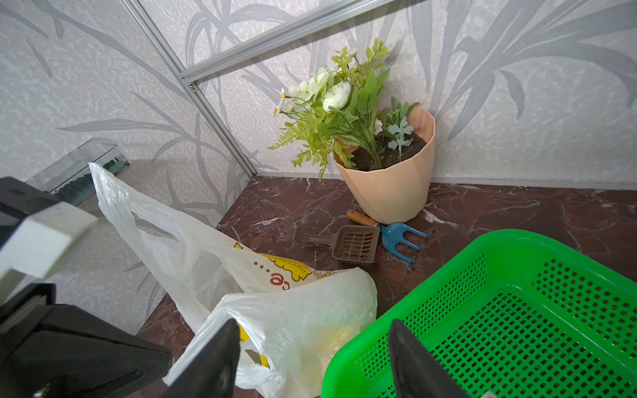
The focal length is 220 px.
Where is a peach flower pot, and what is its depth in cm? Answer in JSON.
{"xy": [392, 192], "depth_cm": 42.6}
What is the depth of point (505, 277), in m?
0.355
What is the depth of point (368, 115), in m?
0.402
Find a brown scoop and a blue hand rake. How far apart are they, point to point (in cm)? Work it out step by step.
Brown scoop: at (352, 243), depth ≈ 53.0 cm
Blue hand rake: at (400, 237), depth ≈ 48.5 cm
Difference across the image ≈ 9.9 cm
Depth difference = 53.0 − 48.5 = 4.5 cm
Distance = √(difference across the image² + depth difference²) = √(9.9² + 4.5²) = 10.9 cm
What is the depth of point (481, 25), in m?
0.351
